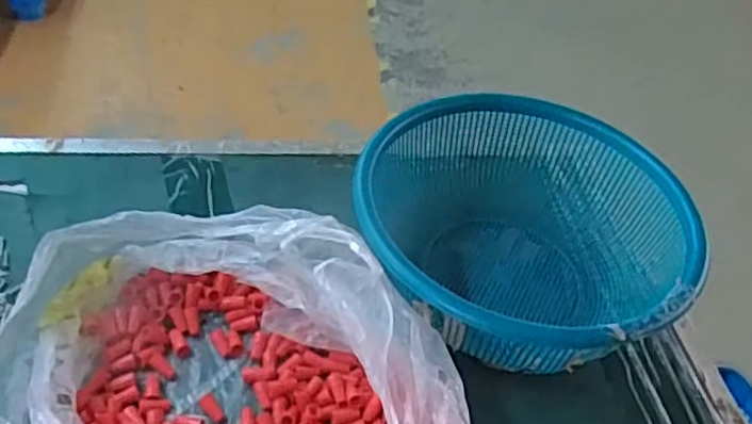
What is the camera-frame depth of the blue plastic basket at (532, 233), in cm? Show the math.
Opposite edges: (359, 226), (704, 226)
True size across the line of sight ~ 30.3 cm
Apparent size = 704 - 359 = 345 px
Focal length ~ 710 px
Depth = focal length * true size / apparent size = 710 * 30.3 / 345 = 62.4 cm
